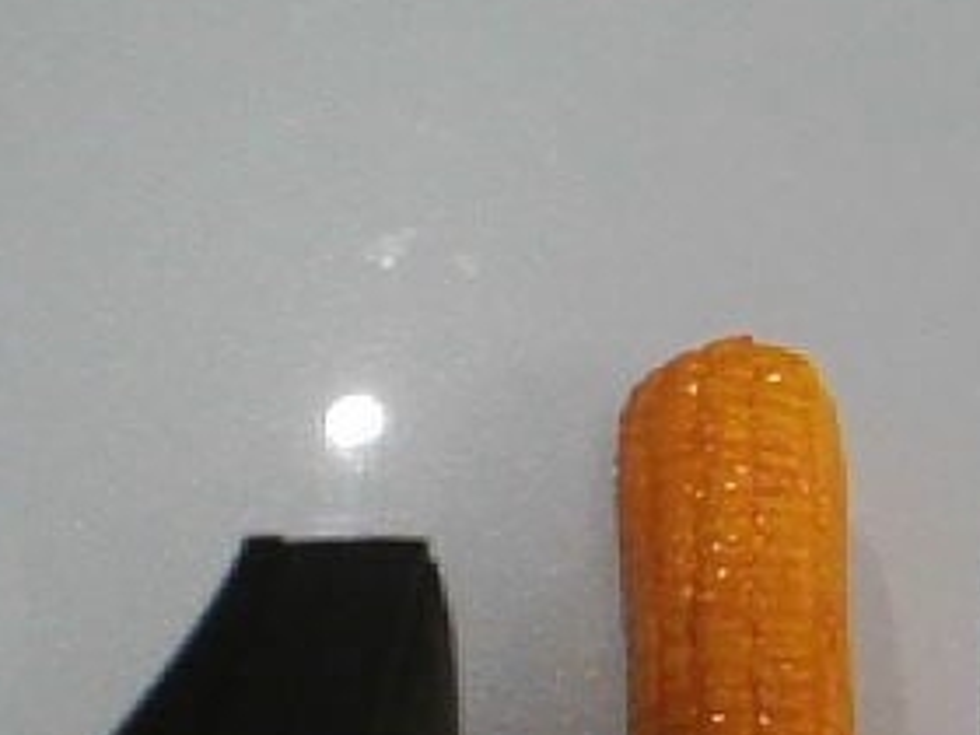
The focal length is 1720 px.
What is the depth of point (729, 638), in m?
0.296
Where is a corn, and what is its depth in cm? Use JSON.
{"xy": [733, 456], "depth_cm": 31.5}
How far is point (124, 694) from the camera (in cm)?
33.6
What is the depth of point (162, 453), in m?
0.369
